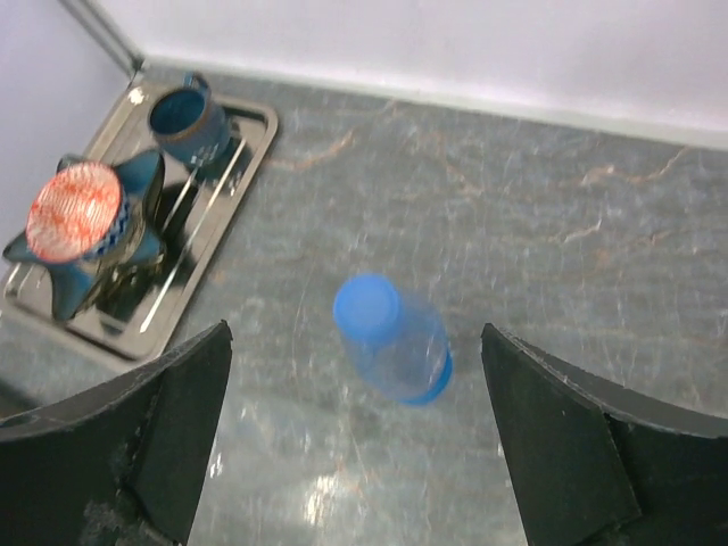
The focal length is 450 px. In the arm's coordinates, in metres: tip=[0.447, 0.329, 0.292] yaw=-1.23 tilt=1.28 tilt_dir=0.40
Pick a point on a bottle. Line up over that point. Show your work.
Bottle: at (390, 329)
Spot straight below the gripper: (409, 401)
Error right in the picture ≈ 0.004 m
Error up in the picture ≈ 0.018 m
Picture right, in the arm's axes = (cos(yaw), sin(yaw)) = (cos(-1.23), sin(-1.23)) = (0.334, -0.942)
Picture up, in the arm's axes = (-sin(yaw), cos(yaw)) = (0.942, 0.334)
Move = error right × picture right + error up × picture up = 0.004 × (0.334, -0.942) + 0.018 × (0.942, 0.334) = (0.018, 0.002) m
New position = tip + move = (0.447, 0.329) + (0.018, 0.002) = (0.465, 0.331) m
Distance to move = √(0.018² + 0.002²) = 0.018 m
Lined up before moving (within 0.02 m)? 0.018 < 0.02, so yes
